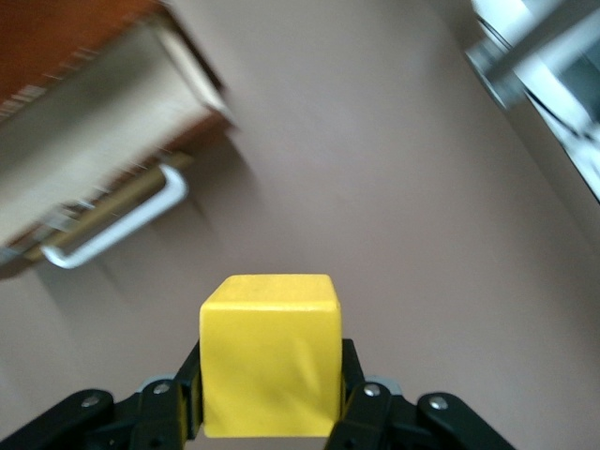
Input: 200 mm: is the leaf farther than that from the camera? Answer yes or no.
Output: This image doesn't seem to have a leaf in it.
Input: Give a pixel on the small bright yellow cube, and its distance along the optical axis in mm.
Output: (270, 354), 131 mm
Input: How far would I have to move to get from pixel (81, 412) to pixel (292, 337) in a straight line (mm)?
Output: 67 mm
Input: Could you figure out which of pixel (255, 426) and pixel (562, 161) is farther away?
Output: Pixel (562, 161)
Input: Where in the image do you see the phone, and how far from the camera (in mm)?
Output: I'd need a view that shows the phone, and this one doesn't.
